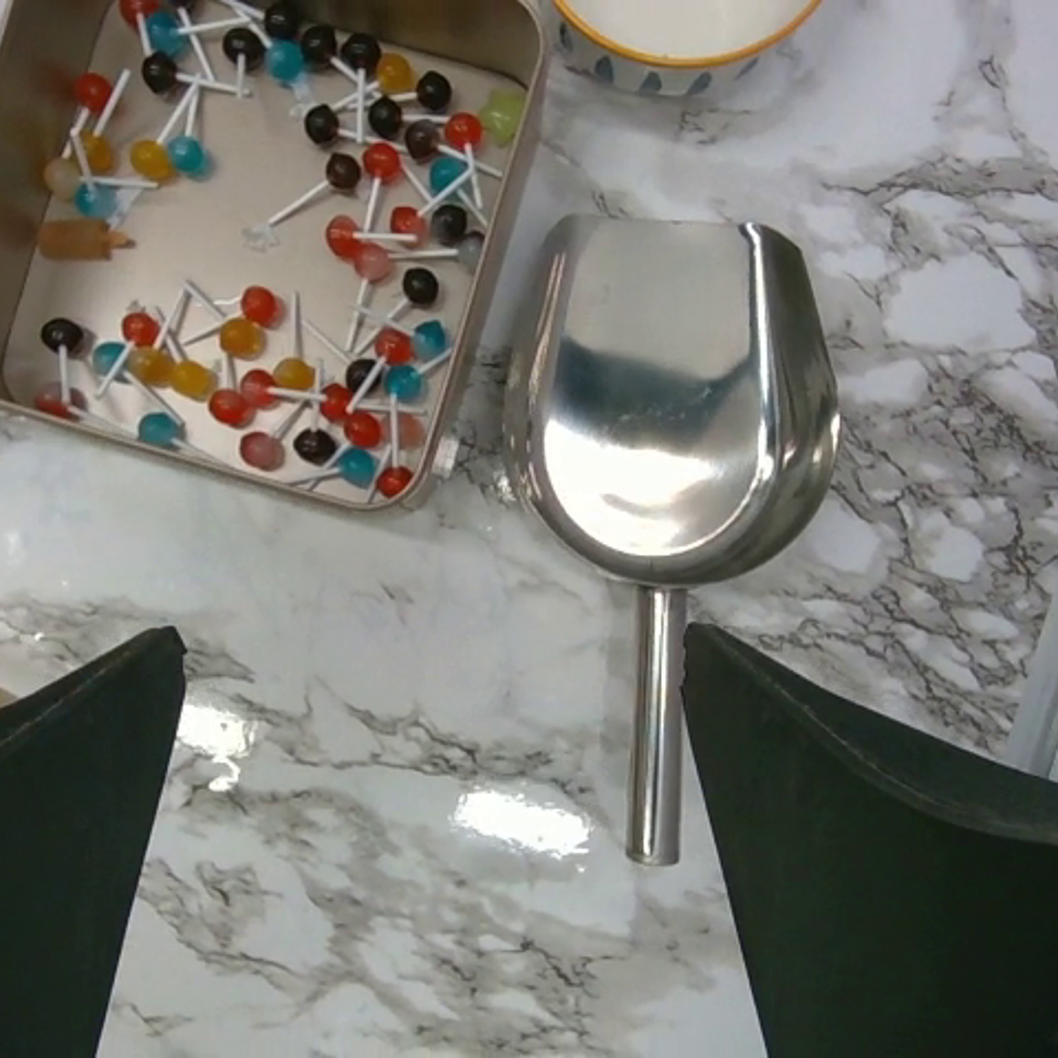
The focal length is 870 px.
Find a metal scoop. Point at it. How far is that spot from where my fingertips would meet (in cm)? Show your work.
Where the fingertips would meet: at (429, 648), depth ≈ 14.9 cm
Metal scoop: at (671, 424), depth ≈ 32.0 cm
Ahead = object depth − fingertip depth = 32.0 − 14.9 = 17.1 cm
Right of the fingertips ≈ 8.2 cm
Down from the fingertips ≈ -6.0 cm
Distance = √(ahead² + right² + down²) = √(17.1² + 8.2² + (-6.0)²) = 19.9 cm
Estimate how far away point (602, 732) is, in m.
0.344
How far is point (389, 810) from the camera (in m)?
0.346
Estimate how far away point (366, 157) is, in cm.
33.4
